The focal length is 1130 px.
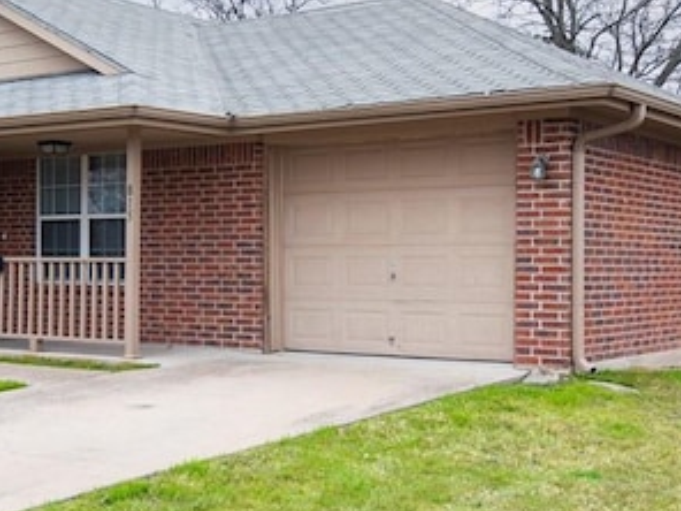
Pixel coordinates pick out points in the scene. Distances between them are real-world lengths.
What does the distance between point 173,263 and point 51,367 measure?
225 cm

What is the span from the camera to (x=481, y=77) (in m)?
10.6

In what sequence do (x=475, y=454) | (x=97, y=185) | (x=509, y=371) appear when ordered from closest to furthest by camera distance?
(x=475, y=454) < (x=509, y=371) < (x=97, y=185)

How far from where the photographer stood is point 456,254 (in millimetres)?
10990

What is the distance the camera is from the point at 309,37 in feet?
46.4

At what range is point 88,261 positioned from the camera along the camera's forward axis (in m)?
11.4

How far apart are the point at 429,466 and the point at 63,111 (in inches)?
236

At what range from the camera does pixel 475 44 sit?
12.1m

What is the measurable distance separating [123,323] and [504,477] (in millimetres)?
6466

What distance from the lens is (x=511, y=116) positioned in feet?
33.9

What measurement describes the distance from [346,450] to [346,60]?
6.74 meters

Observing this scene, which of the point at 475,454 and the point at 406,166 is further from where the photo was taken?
the point at 406,166

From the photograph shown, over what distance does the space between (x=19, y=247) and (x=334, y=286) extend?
4.32 metres

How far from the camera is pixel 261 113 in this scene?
11014 millimetres

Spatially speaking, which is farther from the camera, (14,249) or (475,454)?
(14,249)

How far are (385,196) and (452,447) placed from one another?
190 inches

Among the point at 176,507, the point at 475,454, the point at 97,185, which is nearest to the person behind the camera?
the point at 176,507

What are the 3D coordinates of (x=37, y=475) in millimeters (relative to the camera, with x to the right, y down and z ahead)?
(-1621, 1179, 5938)

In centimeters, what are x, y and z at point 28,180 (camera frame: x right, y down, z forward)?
(-379, -91, 1352)

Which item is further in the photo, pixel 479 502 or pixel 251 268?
pixel 251 268

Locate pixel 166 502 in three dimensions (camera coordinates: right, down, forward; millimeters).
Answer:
(-826, 1177, 5318)

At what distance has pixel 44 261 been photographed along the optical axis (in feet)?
37.8

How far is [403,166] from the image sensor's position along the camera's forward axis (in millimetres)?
11283
